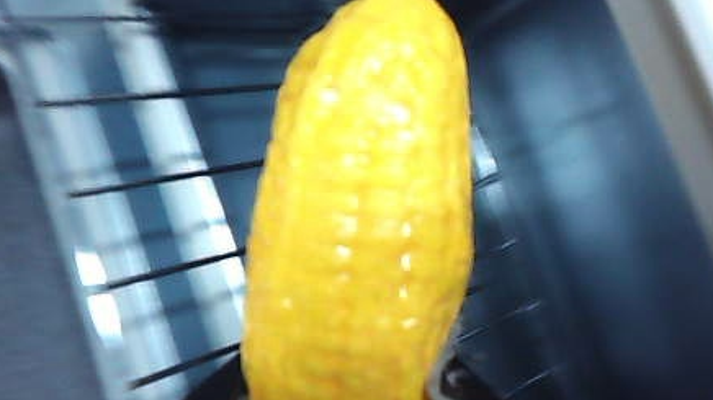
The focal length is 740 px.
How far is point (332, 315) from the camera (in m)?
0.10
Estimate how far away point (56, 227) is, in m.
0.25
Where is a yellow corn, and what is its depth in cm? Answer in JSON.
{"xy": [358, 247], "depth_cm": 10.3}
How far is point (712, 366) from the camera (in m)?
0.34
